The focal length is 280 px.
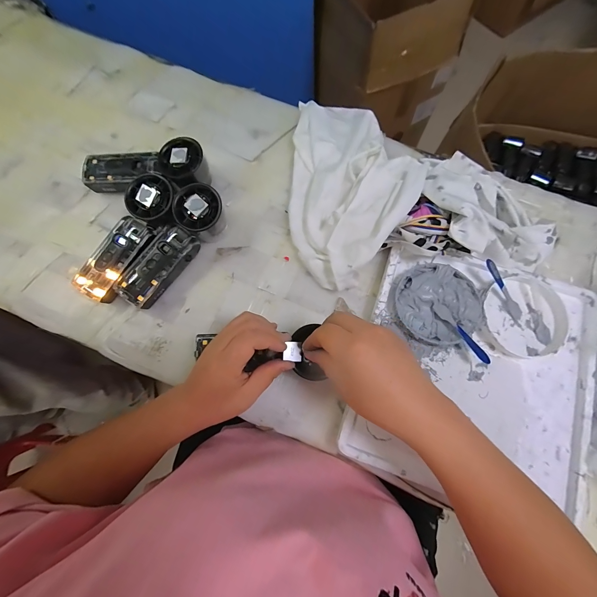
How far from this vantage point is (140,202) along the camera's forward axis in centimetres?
33.7

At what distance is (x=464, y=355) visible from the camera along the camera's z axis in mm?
334

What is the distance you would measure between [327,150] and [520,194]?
290 mm

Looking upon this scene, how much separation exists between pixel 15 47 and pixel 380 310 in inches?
28.35

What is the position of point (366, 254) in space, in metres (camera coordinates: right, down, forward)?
(0.081, -0.053, 0.336)

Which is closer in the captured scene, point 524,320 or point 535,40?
point 524,320

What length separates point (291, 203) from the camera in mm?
389

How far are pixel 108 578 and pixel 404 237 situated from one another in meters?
0.38

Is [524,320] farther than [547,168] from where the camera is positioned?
No

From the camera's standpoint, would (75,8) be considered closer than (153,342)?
No

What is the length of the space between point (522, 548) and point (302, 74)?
1.15 metres

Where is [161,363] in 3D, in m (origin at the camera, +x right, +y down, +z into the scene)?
(-0.168, 0.080, 0.346)

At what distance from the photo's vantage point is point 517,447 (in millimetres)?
308

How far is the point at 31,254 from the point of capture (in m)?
0.38

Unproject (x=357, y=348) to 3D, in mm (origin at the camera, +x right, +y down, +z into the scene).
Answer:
(45, 39, 217)

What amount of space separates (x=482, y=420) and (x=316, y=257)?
0.27m

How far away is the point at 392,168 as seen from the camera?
36.3 centimetres

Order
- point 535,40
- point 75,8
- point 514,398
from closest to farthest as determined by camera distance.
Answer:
1. point 514,398
2. point 75,8
3. point 535,40

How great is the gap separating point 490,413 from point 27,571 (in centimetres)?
41.9

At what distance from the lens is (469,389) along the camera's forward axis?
1.064 ft

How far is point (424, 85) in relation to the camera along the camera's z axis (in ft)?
2.83

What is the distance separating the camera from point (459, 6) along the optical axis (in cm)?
70.0

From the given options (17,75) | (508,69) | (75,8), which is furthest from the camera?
(508,69)
